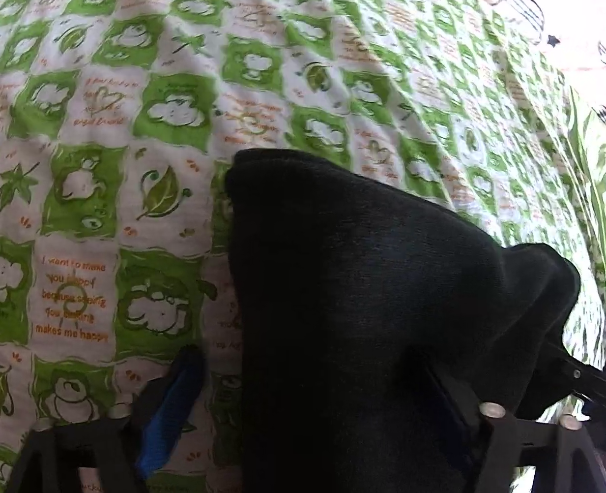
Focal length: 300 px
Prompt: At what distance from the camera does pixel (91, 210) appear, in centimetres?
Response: ~11 centimetres

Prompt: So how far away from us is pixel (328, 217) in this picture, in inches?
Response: ~4 inches

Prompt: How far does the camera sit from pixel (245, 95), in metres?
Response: ~0.15 metres

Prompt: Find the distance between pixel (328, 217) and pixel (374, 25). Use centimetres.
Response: ~23 centimetres

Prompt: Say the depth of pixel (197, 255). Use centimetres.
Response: ~12 centimetres

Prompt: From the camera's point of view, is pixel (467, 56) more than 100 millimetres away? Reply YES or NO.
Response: YES

